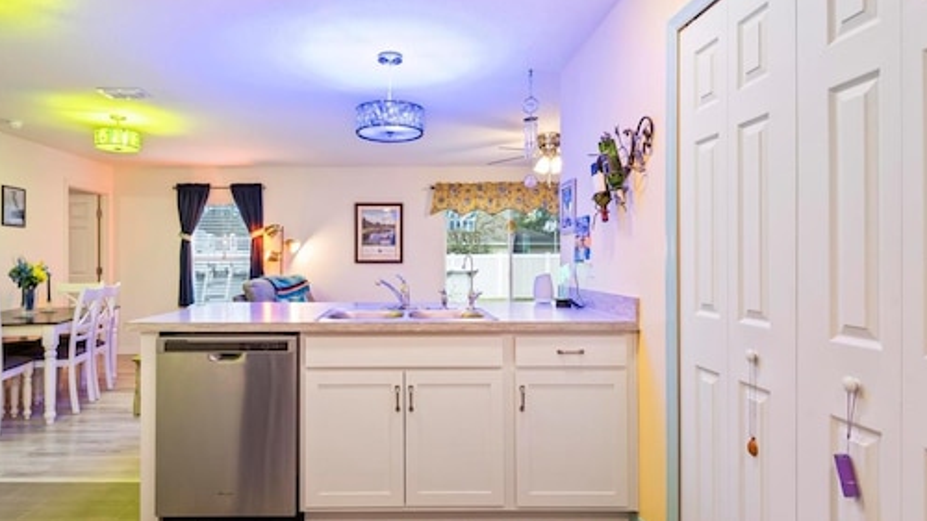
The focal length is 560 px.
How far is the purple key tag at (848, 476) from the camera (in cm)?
122.9
